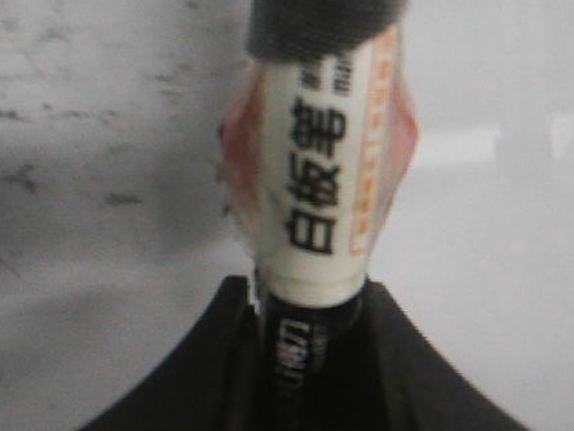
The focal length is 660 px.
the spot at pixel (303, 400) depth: 10.3 cm.
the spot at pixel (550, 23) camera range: 12.8 cm.
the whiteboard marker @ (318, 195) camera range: 8.2 cm.
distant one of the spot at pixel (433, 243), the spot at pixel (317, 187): The spot at pixel (433, 243).
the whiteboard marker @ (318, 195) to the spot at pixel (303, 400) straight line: 3.7 cm.
